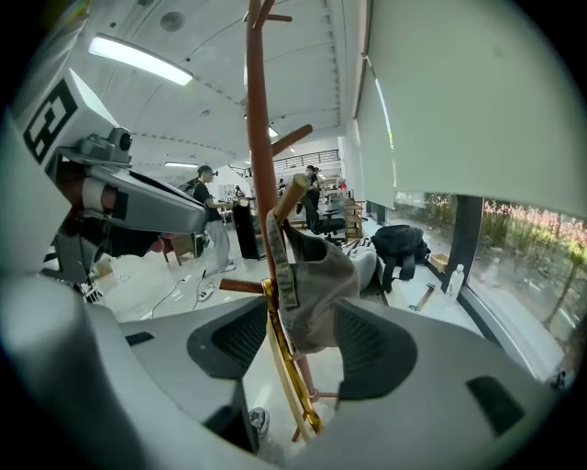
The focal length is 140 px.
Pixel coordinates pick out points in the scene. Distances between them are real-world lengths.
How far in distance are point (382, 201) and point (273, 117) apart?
120.19 inches

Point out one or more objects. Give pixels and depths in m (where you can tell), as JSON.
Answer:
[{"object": "wooden coat stand", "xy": [260, 138], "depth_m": 0.166}, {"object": "thin gold hanger", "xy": [285, 368]}, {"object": "black backpack", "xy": [404, 242], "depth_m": 0.804}, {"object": "grey cap", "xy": [315, 285]}, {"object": "bottle", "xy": [457, 281]}]

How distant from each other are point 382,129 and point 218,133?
3.769 metres

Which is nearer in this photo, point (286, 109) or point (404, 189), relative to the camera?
point (404, 189)

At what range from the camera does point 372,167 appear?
1.882 m

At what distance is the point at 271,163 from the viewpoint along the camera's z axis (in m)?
0.178

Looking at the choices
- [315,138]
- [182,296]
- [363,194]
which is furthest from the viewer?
[315,138]

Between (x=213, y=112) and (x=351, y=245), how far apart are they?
11.379 feet

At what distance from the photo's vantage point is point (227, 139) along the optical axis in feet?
11.171

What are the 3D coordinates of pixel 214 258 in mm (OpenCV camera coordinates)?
(-1435, 482, 2172)

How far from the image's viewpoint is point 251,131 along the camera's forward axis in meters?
0.164

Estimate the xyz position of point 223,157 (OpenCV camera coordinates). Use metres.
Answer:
(-2.804, -2.796, 4.562)

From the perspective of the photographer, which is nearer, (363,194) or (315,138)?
(363,194)

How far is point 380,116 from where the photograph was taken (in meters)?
1.152

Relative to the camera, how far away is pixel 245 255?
2586 millimetres

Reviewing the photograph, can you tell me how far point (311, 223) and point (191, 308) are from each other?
2.213 meters

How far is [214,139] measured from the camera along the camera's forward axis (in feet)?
10.234

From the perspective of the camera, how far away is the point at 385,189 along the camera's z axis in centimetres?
144.9
